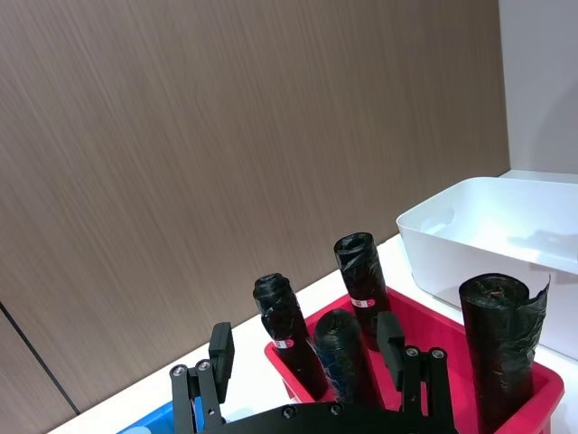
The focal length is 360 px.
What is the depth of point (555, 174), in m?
0.738
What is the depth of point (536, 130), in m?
0.736
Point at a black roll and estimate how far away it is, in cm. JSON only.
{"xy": [282, 316], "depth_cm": 36.7}
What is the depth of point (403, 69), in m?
0.653
